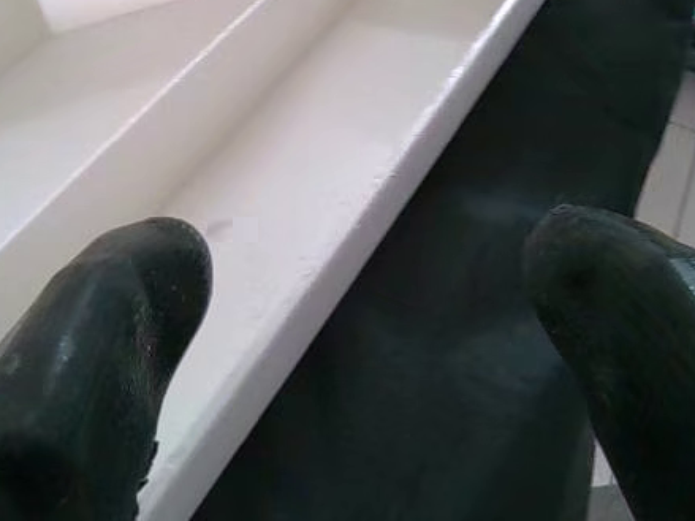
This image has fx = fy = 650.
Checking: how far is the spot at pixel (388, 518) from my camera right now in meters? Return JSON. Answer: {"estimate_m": 0.138}
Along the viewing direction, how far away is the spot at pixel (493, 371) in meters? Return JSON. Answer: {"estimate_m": 0.157}
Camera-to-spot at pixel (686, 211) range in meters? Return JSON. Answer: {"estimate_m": 0.916}
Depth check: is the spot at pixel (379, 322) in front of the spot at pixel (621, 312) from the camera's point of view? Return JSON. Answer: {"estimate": false}
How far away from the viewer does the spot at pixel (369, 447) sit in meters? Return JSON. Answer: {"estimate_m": 0.145}
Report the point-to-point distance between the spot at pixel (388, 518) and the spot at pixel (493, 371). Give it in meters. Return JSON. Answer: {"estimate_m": 0.042}
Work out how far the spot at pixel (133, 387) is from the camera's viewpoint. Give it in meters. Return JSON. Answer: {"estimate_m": 0.071}
